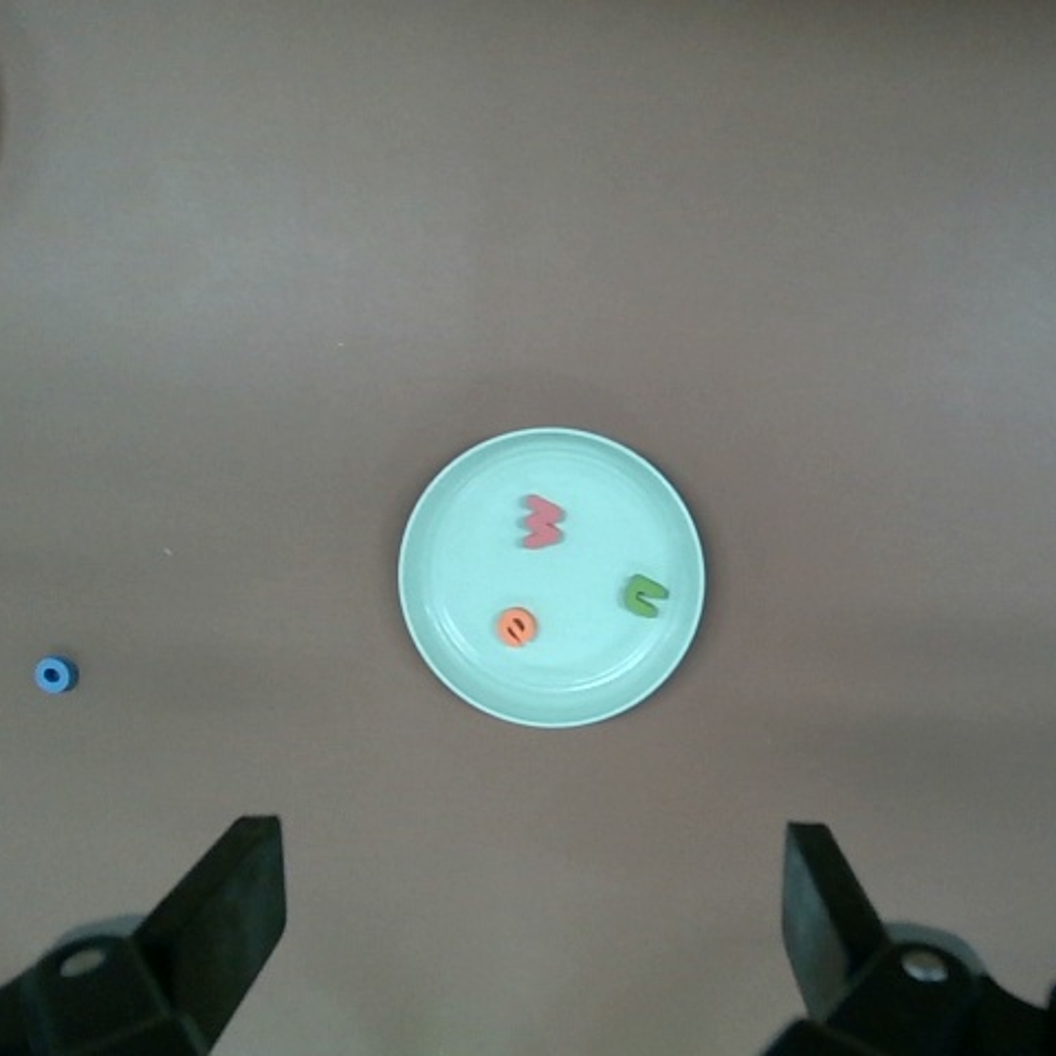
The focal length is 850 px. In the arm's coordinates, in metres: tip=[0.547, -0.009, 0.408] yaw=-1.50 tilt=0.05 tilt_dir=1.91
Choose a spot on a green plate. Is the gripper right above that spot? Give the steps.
Green plate: pixel (592, 672)
Spot straight below the gripper: (605, 542)
Offset right in the image ~ -0.009 m
Offset up in the image ~ -0.089 m
Image right, in the arm's axes = (cos(yaw), sin(yaw)) = (cos(-1.50), sin(-1.50)) = (0.071, -0.997)
Image up, in the arm's axes = (-sin(yaw), cos(yaw)) = (0.997, 0.071)
Move = offset right * image right + offset up * image up = -0.009 * (0.071, -0.997) + (-0.089) * (0.997, 0.071) = (-0.089, 0.003) m
Target = tip + move = (0.547, -0.009) + (-0.089, 0.003) = (0.458, -0.006) m
Length of the move = sqrt((-0.089)**2 + 0.003**2) = 0.089 m
Lined up (within 0.02 m)? 0.089 >= 0.02, so no
